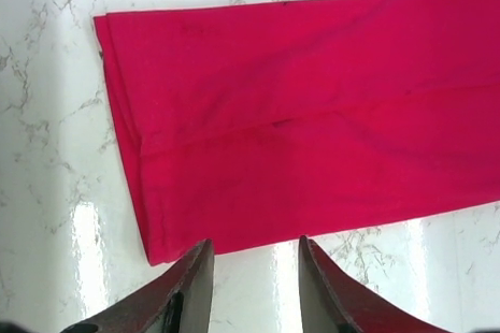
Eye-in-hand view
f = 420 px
What distance lies between the red cloth at <275, 121> and the tips of the gripper, in mm?
Answer:
211
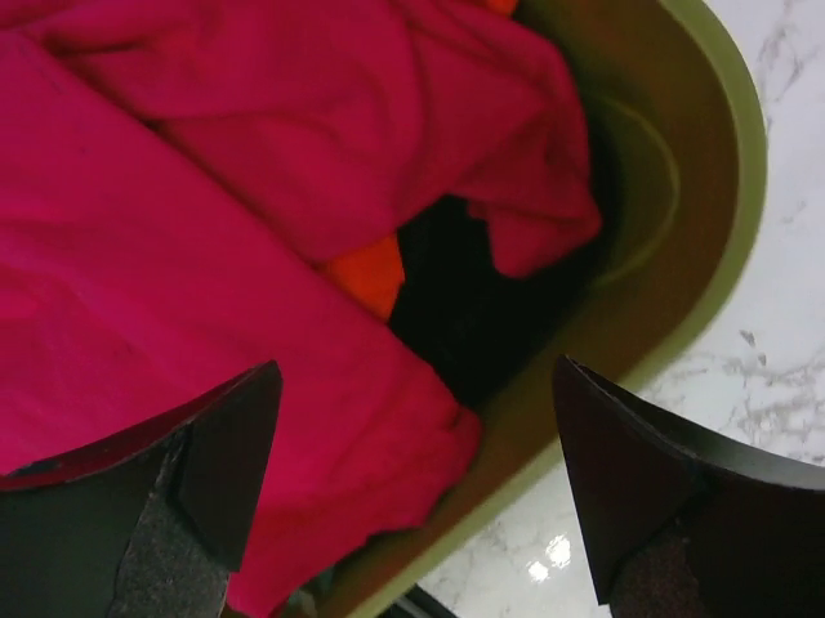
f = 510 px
What distance lies between the orange cloth at <368, 273> and the tips of the gripper, in mm?
Answer:
80
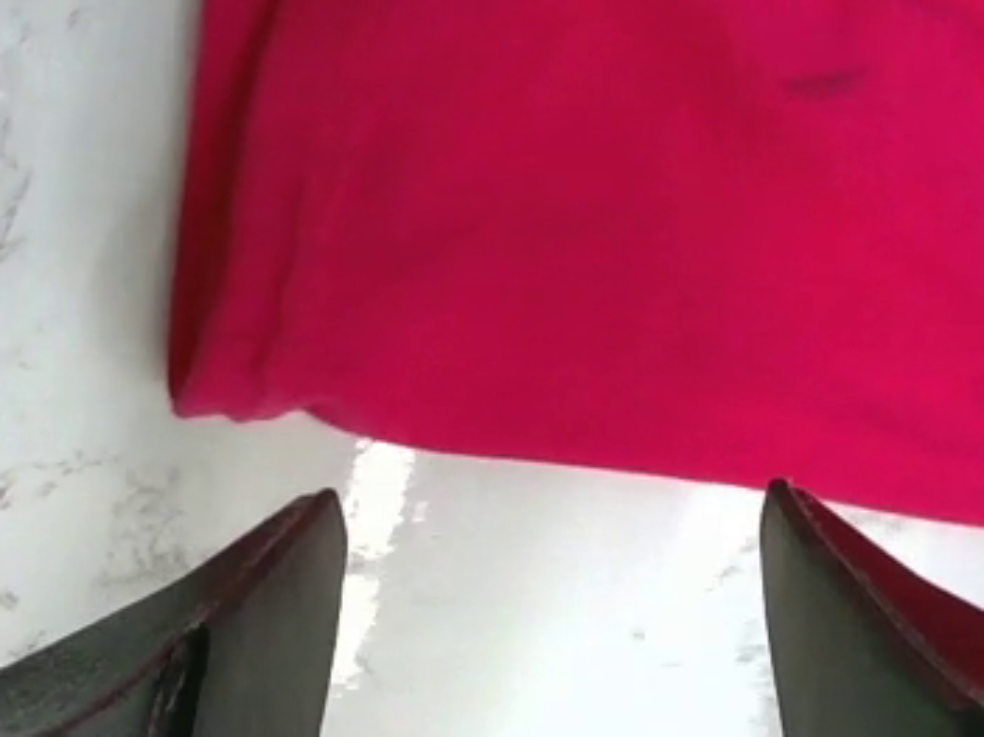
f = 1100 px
What distance lies between the red cloth at <901, 107> and the tips of the gripper, in mm?
Answer:
162
